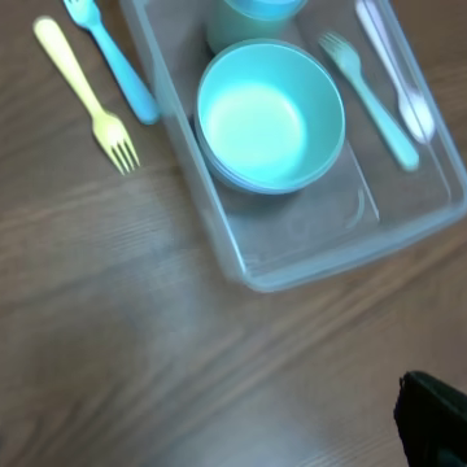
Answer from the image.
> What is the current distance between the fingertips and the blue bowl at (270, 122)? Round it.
32 cm away.
